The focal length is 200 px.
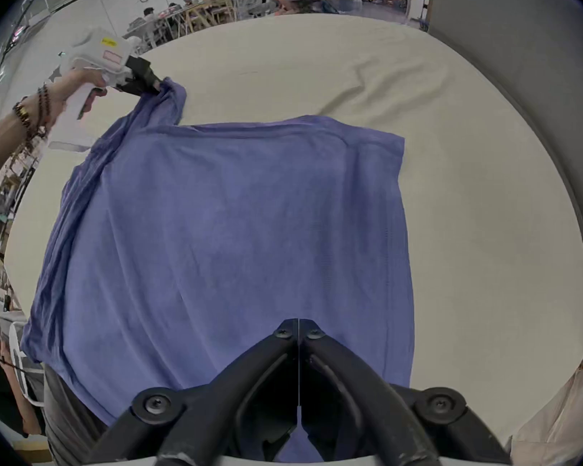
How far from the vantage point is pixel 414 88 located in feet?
0.824

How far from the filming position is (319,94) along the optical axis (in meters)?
0.244

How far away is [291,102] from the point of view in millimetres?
240

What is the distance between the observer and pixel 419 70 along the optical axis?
287 millimetres

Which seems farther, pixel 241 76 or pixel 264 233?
pixel 241 76

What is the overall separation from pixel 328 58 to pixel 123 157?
41.9 centimetres

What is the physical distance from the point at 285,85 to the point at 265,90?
0.032 m

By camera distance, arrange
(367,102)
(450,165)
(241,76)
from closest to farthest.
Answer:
(450,165)
(367,102)
(241,76)

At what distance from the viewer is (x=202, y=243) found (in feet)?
0.682

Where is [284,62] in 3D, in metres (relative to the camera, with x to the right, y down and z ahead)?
(-0.016, -0.329, 0.305)

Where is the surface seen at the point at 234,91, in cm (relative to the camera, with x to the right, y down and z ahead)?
(-9.3, -22.7, 27.0)

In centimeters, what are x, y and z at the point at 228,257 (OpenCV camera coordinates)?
(-6.4, 2.5, 20.1)

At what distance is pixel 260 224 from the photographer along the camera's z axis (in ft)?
0.656

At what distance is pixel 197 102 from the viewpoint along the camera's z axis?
27.3cm

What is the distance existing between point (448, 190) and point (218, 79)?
0.418 m

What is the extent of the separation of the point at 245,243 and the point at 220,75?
13.84 inches

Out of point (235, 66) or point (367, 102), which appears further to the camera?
point (235, 66)

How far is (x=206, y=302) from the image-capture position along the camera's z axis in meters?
0.193

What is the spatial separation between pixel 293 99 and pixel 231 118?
0.088 metres

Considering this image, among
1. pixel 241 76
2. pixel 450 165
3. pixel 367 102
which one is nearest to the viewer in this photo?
pixel 450 165

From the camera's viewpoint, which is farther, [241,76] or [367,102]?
[241,76]

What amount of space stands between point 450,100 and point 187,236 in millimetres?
473

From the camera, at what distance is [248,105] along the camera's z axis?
24.8cm
